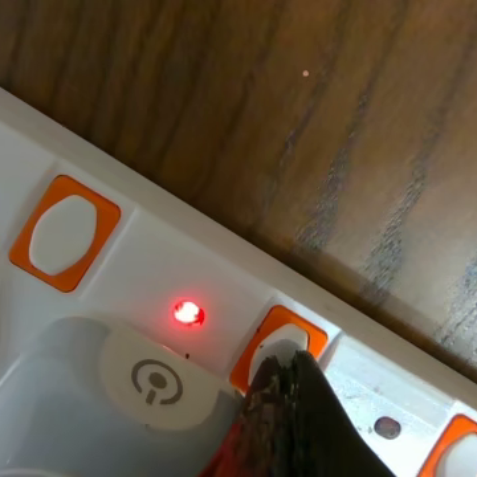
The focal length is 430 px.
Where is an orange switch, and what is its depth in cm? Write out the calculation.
Pixel: (72, 220)
Edges: (38, 277), (90, 191)
Span in pixels = √((90 − 38)² + (277 − 191)²) = 100 px
Physical span ≈ 2.1 cm
Distance = focal length × physical span / span in pixels = 430 × 2.1 / 100 = 9.0 cm
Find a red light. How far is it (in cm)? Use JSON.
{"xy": [187, 310], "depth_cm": 9.6}
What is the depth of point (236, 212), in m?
0.112
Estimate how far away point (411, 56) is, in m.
0.097
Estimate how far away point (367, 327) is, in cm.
11.1
